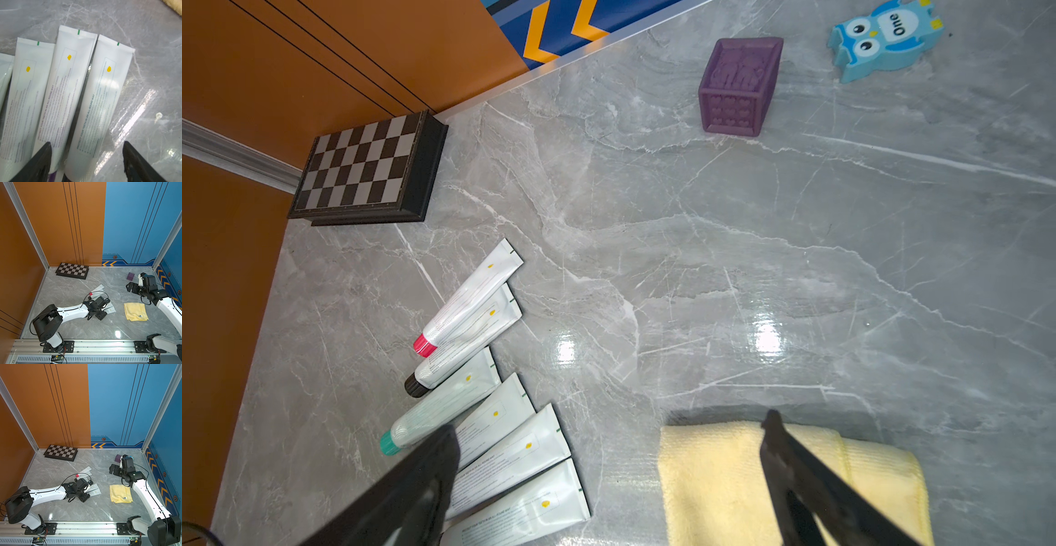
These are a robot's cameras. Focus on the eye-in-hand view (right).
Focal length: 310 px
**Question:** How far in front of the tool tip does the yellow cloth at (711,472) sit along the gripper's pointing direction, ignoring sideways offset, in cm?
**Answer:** around 8.1 centimeters

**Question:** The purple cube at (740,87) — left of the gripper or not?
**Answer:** no

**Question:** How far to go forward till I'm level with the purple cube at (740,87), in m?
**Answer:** around 0.241 meters

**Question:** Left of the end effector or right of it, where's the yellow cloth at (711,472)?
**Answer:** right

